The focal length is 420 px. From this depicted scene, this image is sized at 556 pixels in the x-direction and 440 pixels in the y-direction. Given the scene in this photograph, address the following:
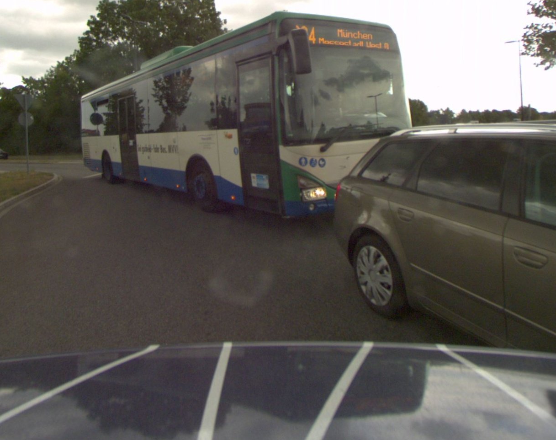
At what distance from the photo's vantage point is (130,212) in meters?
8.34

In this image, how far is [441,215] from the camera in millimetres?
3282

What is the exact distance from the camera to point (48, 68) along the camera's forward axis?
4943 centimetres

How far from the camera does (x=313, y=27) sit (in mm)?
5415

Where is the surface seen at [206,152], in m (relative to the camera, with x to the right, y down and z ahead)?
(-1.22, -1.09, 6.70)

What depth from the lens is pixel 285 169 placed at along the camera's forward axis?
534 cm

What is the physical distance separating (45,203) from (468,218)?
31.9 feet

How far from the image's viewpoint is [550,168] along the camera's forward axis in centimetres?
235

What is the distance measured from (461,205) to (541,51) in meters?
15.9

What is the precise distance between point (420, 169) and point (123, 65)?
4059 centimetres

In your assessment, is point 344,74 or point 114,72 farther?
point 114,72

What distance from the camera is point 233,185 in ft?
20.7

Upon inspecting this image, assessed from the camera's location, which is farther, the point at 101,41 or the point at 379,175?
the point at 101,41

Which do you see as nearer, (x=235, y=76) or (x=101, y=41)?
(x=235, y=76)

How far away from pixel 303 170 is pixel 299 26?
1957 mm

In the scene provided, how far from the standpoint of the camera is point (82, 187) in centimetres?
1249

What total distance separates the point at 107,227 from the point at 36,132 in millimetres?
47949

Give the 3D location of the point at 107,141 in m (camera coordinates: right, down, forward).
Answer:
(-5.04, -2.21, 11.44)

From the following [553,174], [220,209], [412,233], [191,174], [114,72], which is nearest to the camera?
[553,174]

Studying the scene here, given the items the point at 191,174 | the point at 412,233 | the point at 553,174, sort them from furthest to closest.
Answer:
the point at 191,174, the point at 412,233, the point at 553,174

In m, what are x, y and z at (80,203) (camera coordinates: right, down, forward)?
(-4.86, -0.37, 9.74)

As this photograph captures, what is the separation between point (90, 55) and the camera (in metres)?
33.1

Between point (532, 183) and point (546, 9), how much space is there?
61.0 feet
